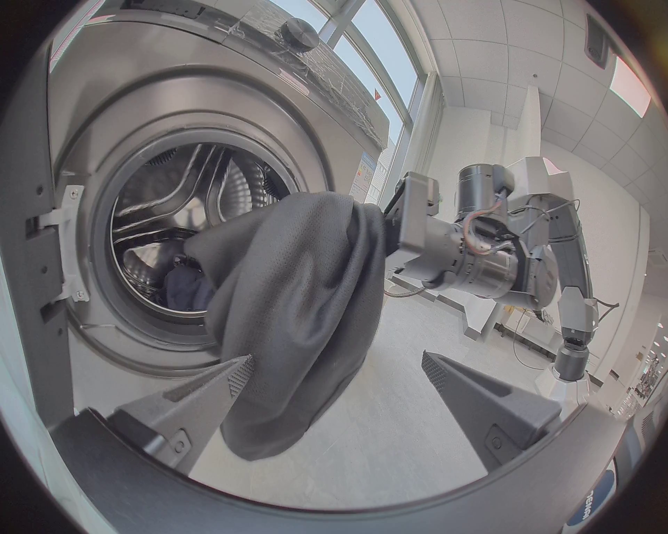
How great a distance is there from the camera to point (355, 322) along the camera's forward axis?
108 mm

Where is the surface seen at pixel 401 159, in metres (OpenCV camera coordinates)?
(0.751, -1.190, 1.762)

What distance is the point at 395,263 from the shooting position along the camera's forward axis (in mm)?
117

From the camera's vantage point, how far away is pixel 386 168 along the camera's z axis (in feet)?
5.896

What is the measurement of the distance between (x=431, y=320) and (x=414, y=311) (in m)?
0.184

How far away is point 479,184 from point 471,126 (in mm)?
2987

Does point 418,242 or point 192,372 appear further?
point 192,372

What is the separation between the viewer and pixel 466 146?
178.0 cm

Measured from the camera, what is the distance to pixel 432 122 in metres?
1.701

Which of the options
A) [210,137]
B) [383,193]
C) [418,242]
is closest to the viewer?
[418,242]

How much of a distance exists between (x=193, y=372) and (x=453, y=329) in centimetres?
192.4

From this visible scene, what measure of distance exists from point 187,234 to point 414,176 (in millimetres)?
527

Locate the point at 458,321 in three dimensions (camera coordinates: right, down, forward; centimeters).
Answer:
(141.7, 62.6, 175.2)

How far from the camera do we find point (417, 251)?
0.321ft

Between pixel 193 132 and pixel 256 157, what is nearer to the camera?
pixel 193 132

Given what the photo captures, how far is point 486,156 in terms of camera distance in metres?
1.657

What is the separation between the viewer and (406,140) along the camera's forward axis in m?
1.723

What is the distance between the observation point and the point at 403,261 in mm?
113

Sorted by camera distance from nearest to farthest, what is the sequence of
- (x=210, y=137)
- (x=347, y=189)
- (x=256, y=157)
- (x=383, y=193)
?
(x=210, y=137), (x=256, y=157), (x=347, y=189), (x=383, y=193)

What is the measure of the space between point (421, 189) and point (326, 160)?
0.760 feet

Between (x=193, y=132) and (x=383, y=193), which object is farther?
(x=383, y=193)

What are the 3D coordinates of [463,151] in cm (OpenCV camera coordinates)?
(171.4, -153.2, 181.4)

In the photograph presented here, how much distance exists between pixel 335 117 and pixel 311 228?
0.264m
